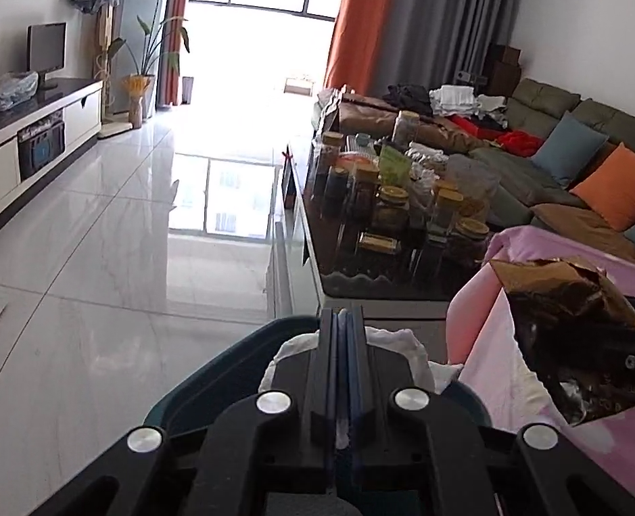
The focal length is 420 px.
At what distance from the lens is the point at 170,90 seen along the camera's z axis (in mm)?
3287

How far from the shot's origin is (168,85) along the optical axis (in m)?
3.240

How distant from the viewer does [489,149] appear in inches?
90.11

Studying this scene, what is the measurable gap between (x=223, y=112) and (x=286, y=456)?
3963mm

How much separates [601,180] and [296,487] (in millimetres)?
2260

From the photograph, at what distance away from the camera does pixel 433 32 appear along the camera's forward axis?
326.1 cm

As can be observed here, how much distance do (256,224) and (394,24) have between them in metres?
2.469

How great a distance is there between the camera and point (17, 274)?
125.0cm

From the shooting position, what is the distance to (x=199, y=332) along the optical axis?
1.276 m

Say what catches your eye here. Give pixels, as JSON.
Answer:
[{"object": "tissue", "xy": [401, 345]}]

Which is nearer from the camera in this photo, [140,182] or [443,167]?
[443,167]

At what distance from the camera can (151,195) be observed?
2030mm

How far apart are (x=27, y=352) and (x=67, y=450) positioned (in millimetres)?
375

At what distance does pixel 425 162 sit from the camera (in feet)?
4.398

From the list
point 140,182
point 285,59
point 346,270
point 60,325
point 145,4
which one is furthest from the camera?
point 285,59

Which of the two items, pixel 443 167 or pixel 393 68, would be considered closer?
pixel 443 167

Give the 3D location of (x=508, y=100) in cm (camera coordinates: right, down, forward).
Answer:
(153.0, -123.9, 291.3)

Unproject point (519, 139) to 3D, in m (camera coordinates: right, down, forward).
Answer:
(1.311, -0.749, 2.402)
